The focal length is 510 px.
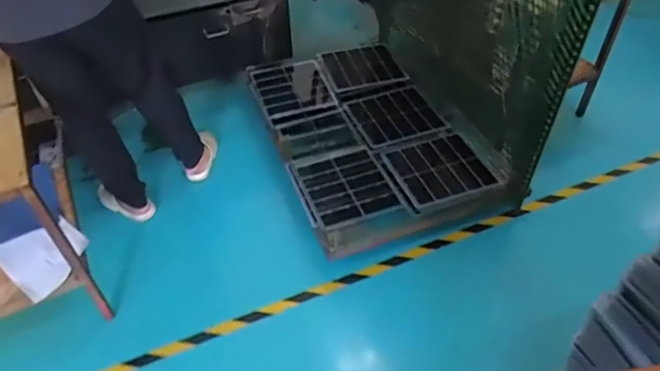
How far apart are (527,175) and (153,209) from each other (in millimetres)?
1299

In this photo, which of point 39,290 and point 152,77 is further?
point 152,77

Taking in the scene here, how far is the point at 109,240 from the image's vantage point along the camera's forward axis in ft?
5.68

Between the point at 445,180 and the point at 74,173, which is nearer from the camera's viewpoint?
the point at 445,180

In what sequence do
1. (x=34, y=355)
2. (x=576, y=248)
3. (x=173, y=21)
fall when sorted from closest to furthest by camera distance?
(x=34, y=355) < (x=576, y=248) < (x=173, y=21)

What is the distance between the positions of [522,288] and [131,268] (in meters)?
1.38

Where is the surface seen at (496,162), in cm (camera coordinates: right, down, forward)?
(55.1, -7.7, 169.1)

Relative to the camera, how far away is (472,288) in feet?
5.95

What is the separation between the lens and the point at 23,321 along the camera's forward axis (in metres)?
1.51

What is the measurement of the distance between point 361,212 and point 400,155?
27.7 centimetres

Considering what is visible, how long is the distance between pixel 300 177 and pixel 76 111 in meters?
0.73

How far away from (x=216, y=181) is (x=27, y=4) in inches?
34.06

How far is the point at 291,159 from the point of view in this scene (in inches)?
70.96

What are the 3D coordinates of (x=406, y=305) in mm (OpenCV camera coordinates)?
(263, 414, 1765)

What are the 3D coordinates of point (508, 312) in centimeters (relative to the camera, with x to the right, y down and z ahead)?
(65.0, 46.1, 185.9)

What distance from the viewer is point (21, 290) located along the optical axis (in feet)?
4.36

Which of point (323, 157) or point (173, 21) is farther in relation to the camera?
point (173, 21)

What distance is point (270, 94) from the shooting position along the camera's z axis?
2.00 meters

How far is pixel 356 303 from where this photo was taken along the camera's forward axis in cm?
169.7

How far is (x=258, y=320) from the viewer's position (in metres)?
1.56

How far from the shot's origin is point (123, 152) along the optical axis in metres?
1.72

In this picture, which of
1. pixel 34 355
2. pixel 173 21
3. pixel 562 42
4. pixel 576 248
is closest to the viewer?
pixel 562 42

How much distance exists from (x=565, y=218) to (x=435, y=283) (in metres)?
0.53
